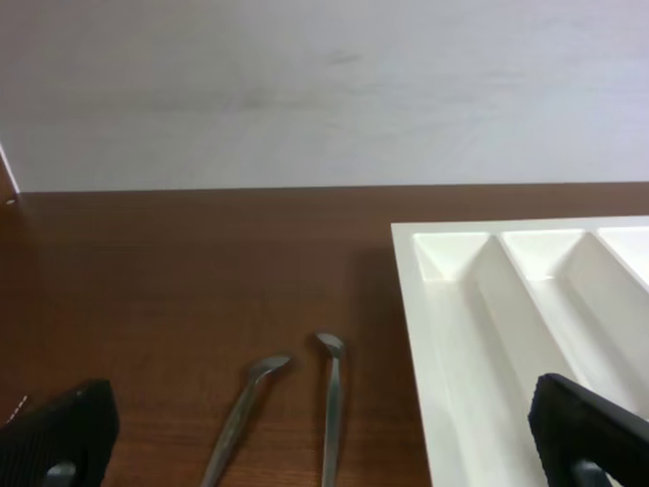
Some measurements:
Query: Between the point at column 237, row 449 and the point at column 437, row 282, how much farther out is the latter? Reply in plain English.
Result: 5.3 inches, approximately.
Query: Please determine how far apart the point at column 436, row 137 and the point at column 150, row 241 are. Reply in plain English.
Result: The distance is about 15.3 inches.
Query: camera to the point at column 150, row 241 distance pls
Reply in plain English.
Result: Around 20.7 inches.
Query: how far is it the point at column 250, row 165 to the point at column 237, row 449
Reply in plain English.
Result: I get 17.1 inches.
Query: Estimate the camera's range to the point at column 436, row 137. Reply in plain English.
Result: Close to 23.2 inches.
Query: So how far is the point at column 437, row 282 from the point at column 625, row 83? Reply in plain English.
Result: They're about 14.7 inches apart.
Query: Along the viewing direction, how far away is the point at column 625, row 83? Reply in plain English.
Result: Close to 21.0 inches.
